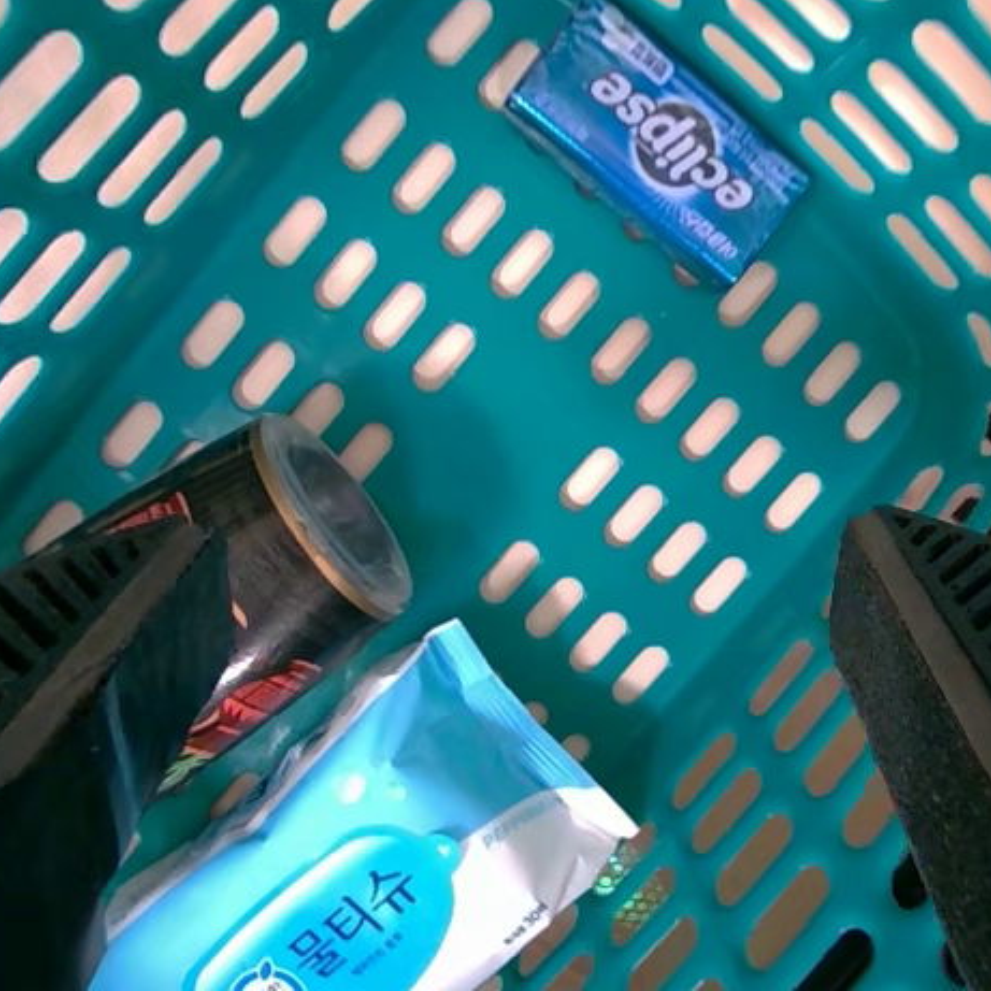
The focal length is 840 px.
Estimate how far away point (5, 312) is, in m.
0.178
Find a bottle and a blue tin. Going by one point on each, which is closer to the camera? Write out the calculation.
Bottle: at (308, 551), depth ≈ 18.3 cm
Blue tin: at (658, 142), depth ≈ 21.8 cm
Comparison: 18.3 < 21.8
Closer: bottle
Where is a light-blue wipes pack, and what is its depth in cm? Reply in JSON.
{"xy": [383, 820], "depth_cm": 20.6}
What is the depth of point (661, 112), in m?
0.216
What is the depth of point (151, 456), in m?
0.239
